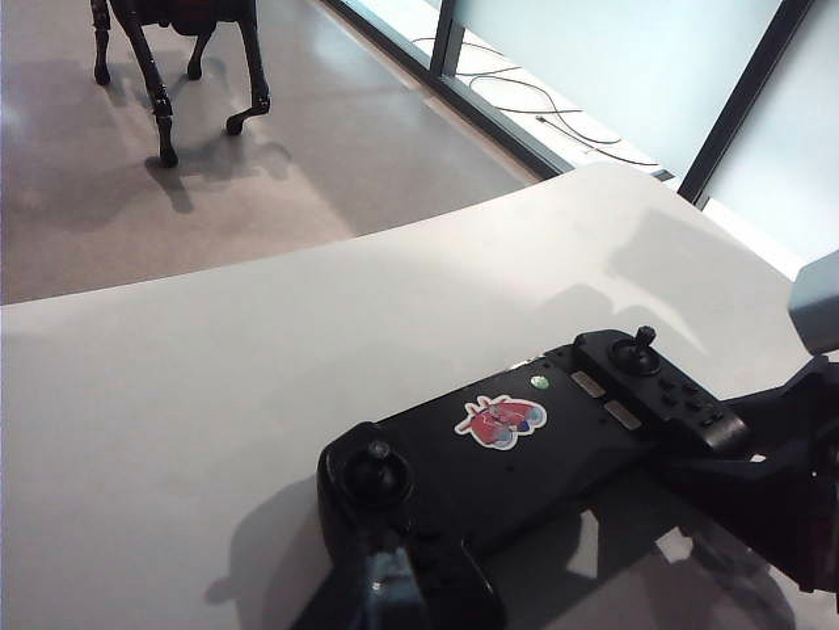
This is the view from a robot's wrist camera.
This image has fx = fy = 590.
Prompt: Relative to where the hand is now, is the cartoon sticker at (496, 420) left or right?
Response: Right

Prompt: Tell me how far into the scene the cartoon sticker at (496, 420) sits, measured from the camera. Write numbers in words.
Response: Thirty-one centimetres

